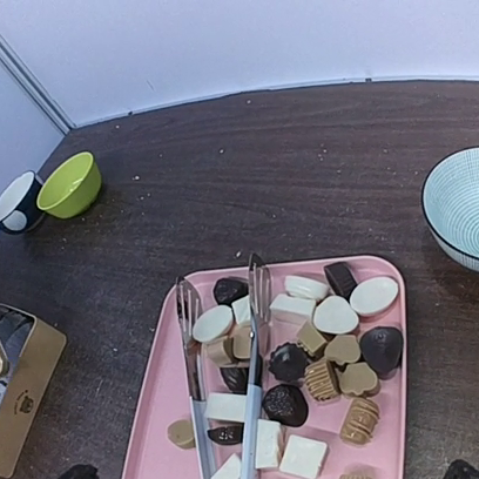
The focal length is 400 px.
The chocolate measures 3 cm across.
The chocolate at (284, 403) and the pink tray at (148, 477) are 14 cm apart.
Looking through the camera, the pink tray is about 30 cm away.
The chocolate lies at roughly 27 cm from the camera.
